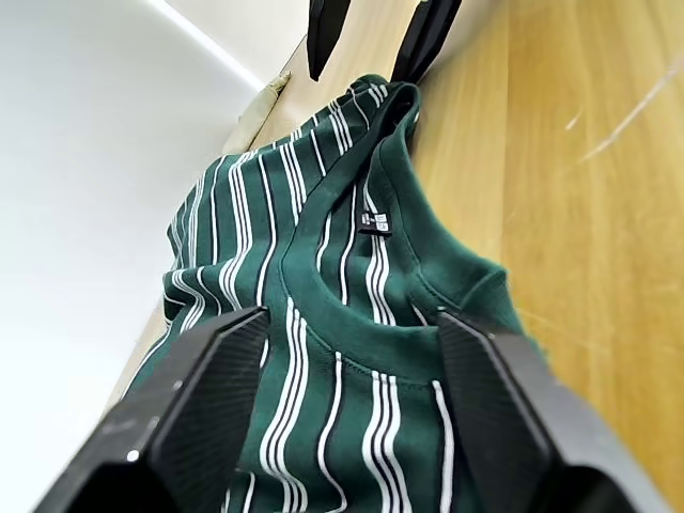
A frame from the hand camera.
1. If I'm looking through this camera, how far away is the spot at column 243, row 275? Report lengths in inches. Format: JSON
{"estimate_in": 7.6}
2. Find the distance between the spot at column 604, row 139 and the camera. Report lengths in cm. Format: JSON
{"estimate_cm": 10.1}
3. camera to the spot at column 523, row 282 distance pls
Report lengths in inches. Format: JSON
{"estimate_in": 4.1}
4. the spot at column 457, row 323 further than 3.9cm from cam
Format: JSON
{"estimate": true}
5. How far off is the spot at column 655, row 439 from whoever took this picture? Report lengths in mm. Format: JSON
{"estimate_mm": 68}
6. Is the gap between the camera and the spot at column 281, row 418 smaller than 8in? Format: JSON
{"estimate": true}
